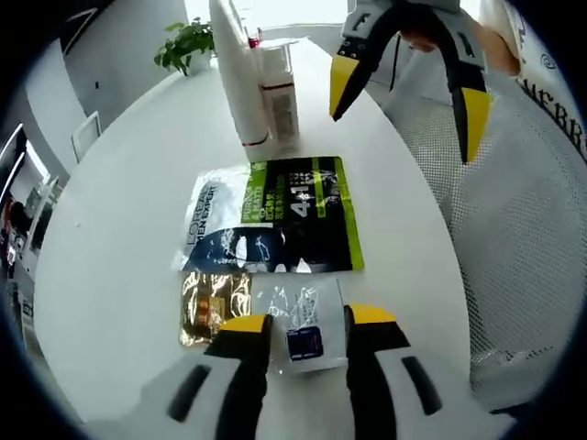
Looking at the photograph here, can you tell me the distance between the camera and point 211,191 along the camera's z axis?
0.18 meters

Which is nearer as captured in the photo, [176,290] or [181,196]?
[176,290]

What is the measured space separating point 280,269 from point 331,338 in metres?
0.06

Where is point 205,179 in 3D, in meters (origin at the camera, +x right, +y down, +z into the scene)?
(-0.102, -0.045, 0.197)

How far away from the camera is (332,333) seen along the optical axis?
11.3 centimetres

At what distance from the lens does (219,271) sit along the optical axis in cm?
14.1

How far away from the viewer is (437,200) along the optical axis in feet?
0.55

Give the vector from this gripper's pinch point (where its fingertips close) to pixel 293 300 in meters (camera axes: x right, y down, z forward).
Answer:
(0.000, 0.006, 0.003)

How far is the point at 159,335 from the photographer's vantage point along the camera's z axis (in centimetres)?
11.2

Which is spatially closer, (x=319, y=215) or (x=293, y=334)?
(x=293, y=334)

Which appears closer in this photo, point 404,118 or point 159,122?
point 404,118

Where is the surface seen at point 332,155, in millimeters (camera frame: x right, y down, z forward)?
(38, -70, 201)

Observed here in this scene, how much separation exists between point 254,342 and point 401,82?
0.34 meters

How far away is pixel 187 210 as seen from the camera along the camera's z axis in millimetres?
177

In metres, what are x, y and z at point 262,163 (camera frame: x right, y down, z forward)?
(-0.036, -0.059, 0.197)

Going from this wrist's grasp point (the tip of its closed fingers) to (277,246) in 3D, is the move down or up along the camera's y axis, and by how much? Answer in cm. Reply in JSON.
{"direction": "up", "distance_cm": 3.0}

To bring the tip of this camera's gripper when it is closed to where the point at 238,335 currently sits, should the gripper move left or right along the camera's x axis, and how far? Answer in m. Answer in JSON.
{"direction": "left", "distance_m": 0.024}

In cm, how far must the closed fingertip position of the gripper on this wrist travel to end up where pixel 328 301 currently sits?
2.5

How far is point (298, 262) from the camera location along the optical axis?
5.54 inches

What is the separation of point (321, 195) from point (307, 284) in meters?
0.08

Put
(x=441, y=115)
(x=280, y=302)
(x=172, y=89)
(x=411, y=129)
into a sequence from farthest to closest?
(x=172, y=89) > (x=411, y=129) > (x=441, y=115) > (x=280, y=302)

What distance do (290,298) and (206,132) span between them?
0.27 meters

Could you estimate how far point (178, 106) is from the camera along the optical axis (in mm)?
369

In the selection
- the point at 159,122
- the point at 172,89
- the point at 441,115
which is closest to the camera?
the point at 441,115

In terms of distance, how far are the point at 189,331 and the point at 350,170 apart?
0.682 feet

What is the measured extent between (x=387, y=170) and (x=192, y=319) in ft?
0.75

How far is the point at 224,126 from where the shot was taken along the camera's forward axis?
0.26 metres
